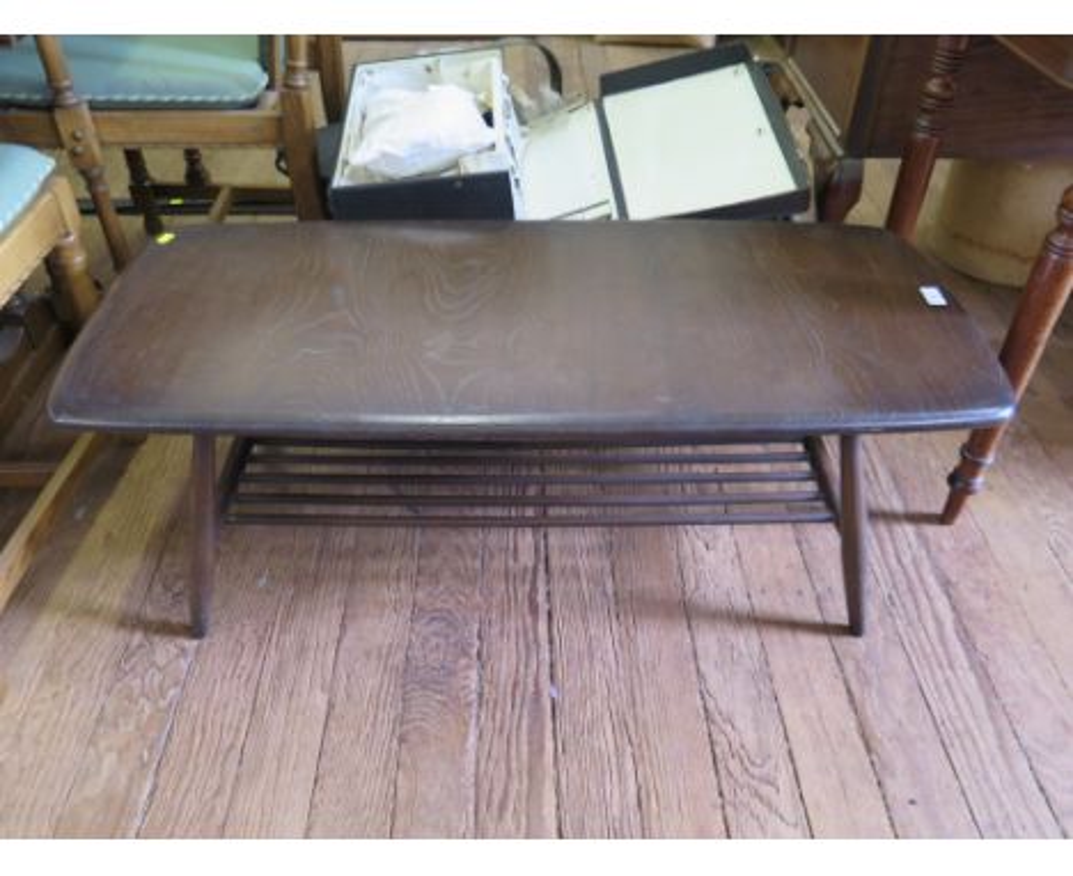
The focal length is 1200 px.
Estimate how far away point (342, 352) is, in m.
1.40
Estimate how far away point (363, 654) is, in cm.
156.8
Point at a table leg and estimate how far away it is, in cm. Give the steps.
Position in the image: (202, 530)
Endpoints: (198, 638), (205, 436)
Span in the image = sqrt((205 - 198)^2 + (638 - 436)^2) = 202 px
Physical span: about 25.3 cm
Distance = focal length * physical span / span in the image = 1200 * 25.3 / 202 = 150.3 cm
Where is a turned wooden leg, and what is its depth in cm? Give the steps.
Position in the image: (81, 145)
Endpoints: (44, 37), (124, 264)
Span in the image = sqrt((124 - 44)^2 + (264 - 37)^2) = 241 px
Physical span: about 34.8 cm
Distance = focal length * physical span / span in the image = 1200 * 34.8 / 241 = 173.3 cm
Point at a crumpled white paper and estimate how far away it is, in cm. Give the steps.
Position in the image: (420, 131)
Endpoints: (351, 150), (480, 118)
Span in the image = sqrt((480 - 351)^2 + (150 - 118)^2) = 133 px
Physical span: about 18.6 cm
Distance = focal length * physical span / span in the image = 1200 * 18.6 / 133 = 167.8 cm
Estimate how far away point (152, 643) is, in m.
1.58
